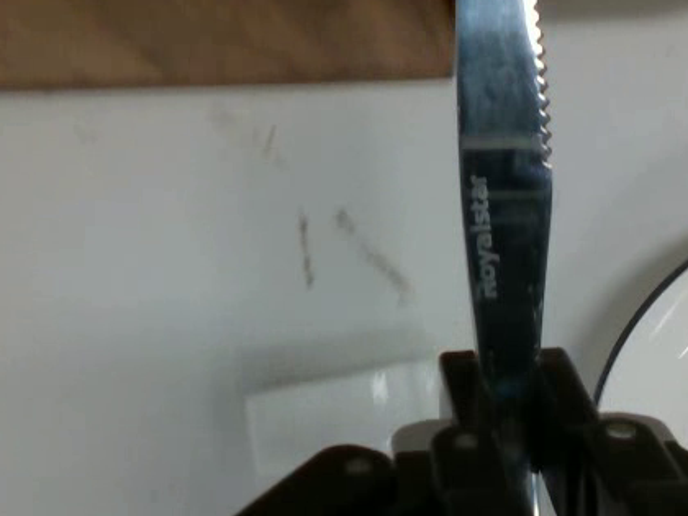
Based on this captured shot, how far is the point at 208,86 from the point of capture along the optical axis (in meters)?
0.40

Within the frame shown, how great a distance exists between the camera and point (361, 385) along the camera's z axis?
361 mm

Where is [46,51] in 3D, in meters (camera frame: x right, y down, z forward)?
(-0.107, -0.074, 0.362)

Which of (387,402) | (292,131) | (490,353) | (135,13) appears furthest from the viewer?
(292,131)

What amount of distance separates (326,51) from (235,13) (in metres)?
0.05

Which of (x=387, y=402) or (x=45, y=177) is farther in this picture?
(x=45, y=177)

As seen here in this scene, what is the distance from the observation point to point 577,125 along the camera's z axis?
370 millimetres

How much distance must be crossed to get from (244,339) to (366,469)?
25.1 centimetres

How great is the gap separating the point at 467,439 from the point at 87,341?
0.28m

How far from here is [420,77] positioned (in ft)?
1.25

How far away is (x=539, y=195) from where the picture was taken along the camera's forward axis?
0.562 feet

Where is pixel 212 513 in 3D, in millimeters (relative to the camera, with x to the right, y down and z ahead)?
(-51, 100, 385)

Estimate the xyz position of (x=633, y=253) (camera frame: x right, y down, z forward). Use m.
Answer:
(0.105, -0.002, 0.359)

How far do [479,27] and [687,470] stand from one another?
7.6cm

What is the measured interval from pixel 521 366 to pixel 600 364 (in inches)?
7.29

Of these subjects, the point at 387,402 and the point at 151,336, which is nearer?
the point at 387,402

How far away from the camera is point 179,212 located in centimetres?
40.2

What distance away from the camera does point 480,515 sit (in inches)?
4.64

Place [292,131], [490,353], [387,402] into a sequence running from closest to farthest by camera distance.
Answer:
[490,353] → [387,402] → [292,131]

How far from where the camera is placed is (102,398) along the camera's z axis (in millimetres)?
400

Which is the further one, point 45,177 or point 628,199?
point 45,177

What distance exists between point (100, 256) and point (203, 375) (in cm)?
6.7

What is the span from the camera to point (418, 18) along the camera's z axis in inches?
12.46
